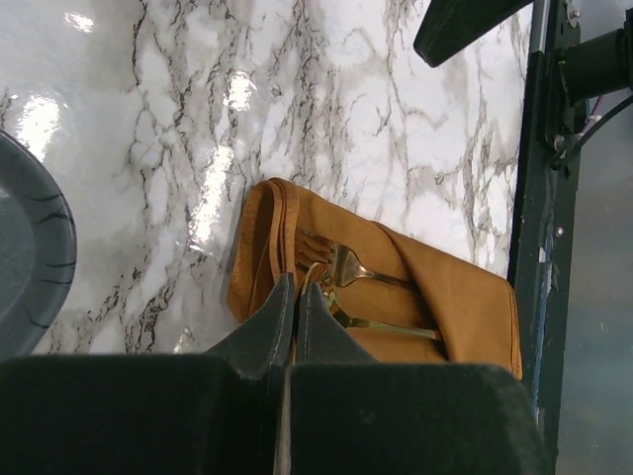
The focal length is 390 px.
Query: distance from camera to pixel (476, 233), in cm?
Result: It's 33.1 centimetres away.
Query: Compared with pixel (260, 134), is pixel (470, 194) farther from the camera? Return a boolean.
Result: True
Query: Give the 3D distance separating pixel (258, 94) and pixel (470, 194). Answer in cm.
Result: Approximately 20.7 centimetres.
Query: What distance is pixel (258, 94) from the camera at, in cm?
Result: Roughly 20.2 centimetres.
